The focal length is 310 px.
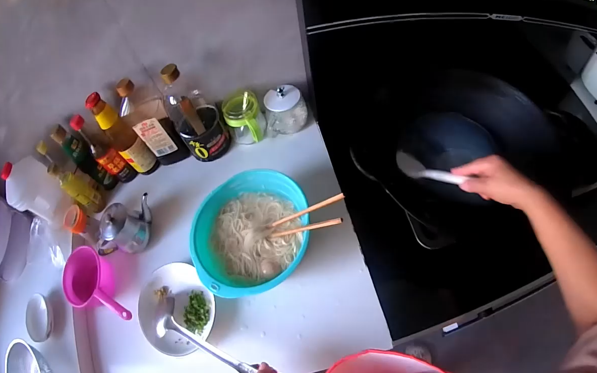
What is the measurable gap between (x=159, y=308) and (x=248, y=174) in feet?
1.049

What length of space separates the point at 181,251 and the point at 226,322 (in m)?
0.182

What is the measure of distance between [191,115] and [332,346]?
1.666 ft

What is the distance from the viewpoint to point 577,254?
253mm

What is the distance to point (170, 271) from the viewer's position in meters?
0.586

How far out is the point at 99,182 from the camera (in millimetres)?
696

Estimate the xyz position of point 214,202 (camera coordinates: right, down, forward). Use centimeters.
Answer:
(-16.2, 2.8, 58.2)

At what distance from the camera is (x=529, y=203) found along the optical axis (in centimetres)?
33.5

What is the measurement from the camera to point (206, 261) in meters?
0.521

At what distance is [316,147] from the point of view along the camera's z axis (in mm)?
692

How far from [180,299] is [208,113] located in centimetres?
38.6

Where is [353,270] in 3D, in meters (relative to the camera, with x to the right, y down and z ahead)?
(0.103, 0.157, 0.559)

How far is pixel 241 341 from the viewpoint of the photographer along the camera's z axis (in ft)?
1.700

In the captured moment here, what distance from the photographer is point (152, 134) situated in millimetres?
632

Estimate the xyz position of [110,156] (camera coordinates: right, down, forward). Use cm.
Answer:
(-45.6, -8.7, 64.8)

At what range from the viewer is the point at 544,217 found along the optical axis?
1.018 feet
